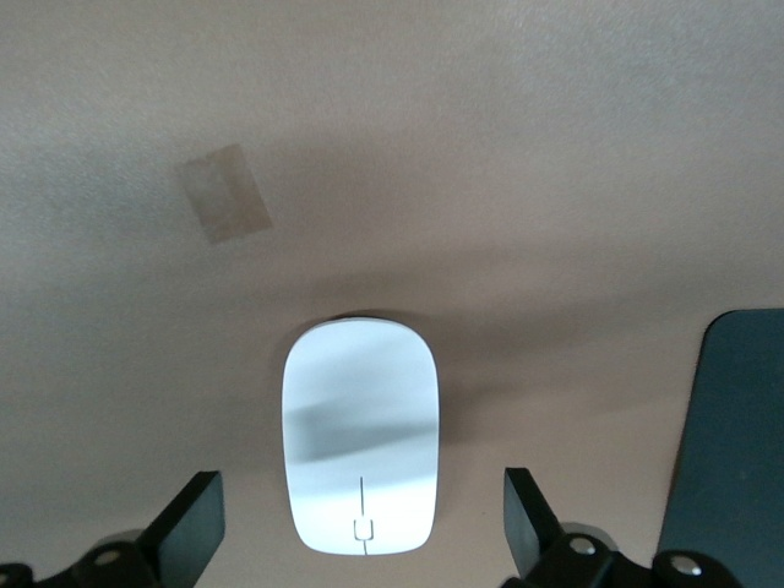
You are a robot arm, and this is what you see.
the mouse span across: 6.1cm
the mouse depth from viewpoint: 18.6cm
